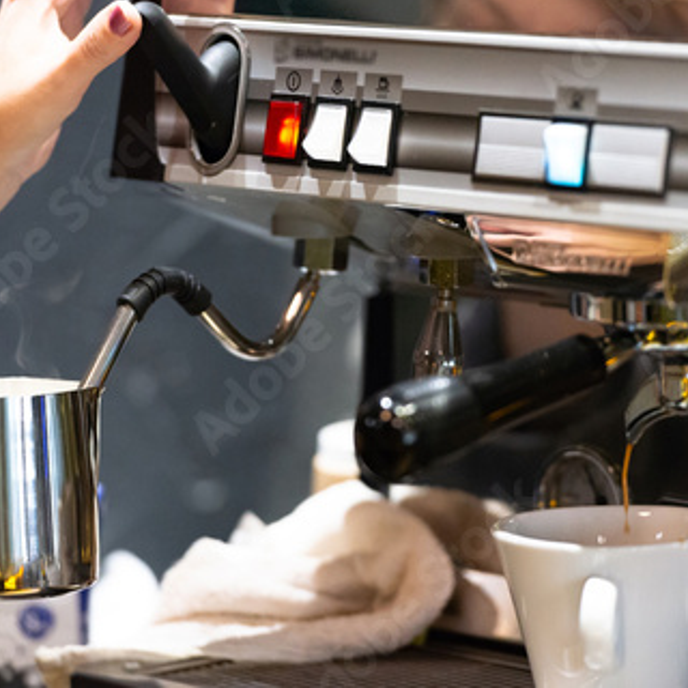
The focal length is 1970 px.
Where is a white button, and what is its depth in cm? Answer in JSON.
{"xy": [628, 158], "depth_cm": 93.6}
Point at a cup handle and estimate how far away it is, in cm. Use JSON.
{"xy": [598, 624], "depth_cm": 100.2}
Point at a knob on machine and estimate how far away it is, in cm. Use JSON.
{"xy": [196, 80], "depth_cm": 103.2}
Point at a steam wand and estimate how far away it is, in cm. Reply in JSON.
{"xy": [201, 310], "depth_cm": 116.0}
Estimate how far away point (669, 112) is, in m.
0.93
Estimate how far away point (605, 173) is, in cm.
94.2
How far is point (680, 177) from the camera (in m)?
0.93
